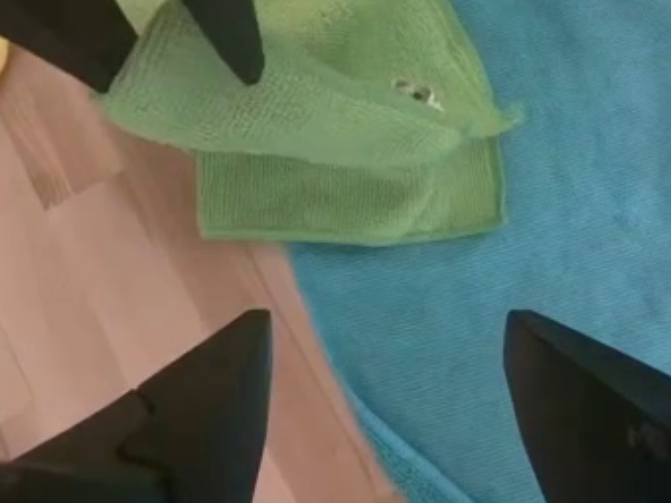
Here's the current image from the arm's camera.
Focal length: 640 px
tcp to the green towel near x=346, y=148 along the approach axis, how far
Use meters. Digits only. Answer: 0.127
